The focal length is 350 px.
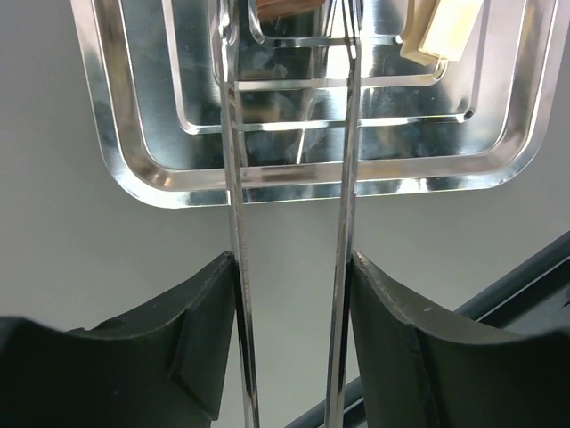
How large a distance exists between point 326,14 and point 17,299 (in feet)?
0.838

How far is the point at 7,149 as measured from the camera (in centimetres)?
19.2

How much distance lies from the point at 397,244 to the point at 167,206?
15.0cm

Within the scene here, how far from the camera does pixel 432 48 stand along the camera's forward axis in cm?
18.4

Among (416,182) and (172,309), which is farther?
(416,182)

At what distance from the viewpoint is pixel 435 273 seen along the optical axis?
0.808ft

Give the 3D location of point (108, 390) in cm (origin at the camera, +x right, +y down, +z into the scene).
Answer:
(-2.8, 2.7, 5.3)

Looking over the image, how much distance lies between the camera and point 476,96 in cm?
20.7

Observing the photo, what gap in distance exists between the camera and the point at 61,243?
21.2 cm

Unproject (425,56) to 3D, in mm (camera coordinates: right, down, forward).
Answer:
(76, -89, 194)

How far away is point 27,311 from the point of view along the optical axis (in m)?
0.224

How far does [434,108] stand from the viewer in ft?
0.678

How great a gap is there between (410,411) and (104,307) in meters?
0.217

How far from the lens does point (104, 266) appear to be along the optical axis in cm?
22.0

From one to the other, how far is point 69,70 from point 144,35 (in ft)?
0.148

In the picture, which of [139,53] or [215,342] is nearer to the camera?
[215,342]

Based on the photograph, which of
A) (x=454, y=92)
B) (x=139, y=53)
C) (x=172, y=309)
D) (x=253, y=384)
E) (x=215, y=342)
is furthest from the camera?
(x=253, y=384)

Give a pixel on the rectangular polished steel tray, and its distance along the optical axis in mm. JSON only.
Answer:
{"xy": [116, 152], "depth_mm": 190}
